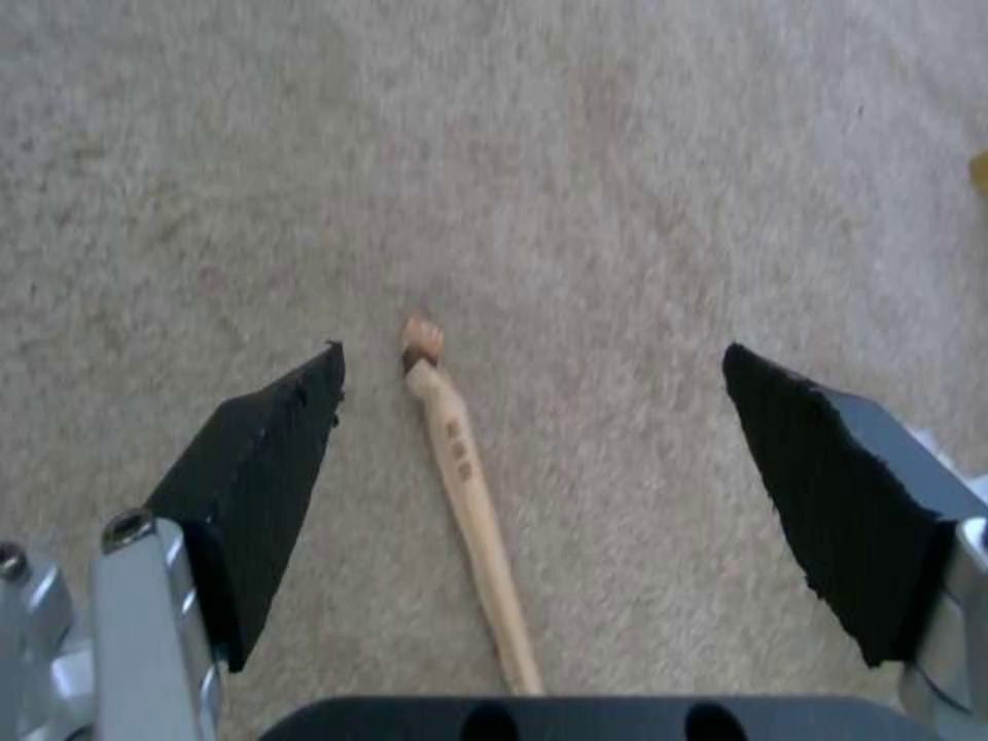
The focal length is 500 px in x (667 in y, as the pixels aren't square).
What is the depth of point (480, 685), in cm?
21.5
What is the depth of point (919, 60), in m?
0.564
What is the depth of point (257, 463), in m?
0.087
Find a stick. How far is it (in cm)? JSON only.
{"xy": [467, 494], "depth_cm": 21.7}
